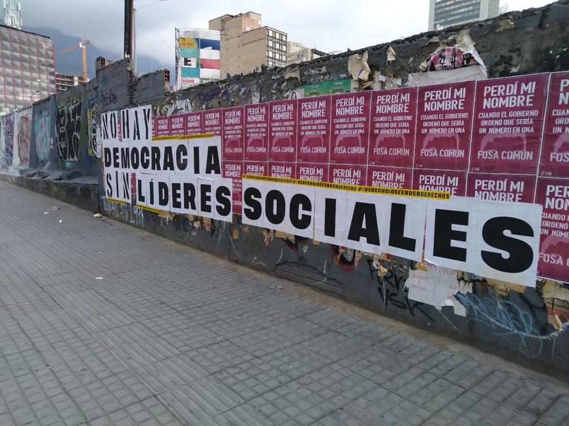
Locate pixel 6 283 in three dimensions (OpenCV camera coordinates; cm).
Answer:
(-416, 106, 577)

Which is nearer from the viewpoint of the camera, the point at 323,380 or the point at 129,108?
the point at 323,380

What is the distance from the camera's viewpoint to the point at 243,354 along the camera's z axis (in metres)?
3.81

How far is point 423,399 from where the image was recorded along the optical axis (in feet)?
10.2

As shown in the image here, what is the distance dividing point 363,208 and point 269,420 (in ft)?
9.11

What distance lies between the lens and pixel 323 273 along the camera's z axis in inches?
214

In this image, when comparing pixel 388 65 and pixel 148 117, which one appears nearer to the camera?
pixel 388 65

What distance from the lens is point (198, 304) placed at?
5098 millimetres

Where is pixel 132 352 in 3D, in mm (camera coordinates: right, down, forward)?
(-1498, 1378, 3801)

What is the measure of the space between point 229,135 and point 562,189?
4986mm

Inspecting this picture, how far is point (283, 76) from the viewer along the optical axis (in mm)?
5766

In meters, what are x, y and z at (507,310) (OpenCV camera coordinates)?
(2.13, 0.93, 3.69)

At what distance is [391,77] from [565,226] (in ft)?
7.82

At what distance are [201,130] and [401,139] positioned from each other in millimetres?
4267

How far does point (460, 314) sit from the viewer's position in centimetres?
403

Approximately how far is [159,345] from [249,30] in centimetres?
6625

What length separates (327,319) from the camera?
4664mm

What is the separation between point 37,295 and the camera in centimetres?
530

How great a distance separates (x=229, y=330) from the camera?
432 centimetres

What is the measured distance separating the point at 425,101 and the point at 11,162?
24057mm

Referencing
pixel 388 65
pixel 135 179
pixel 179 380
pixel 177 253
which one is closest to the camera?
pixel 179 380

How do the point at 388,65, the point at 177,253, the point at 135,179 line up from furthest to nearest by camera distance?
1. the point at 135,179
2. the point at 177,253
3. the point at 388,65

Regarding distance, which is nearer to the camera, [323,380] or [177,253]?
[323,380]
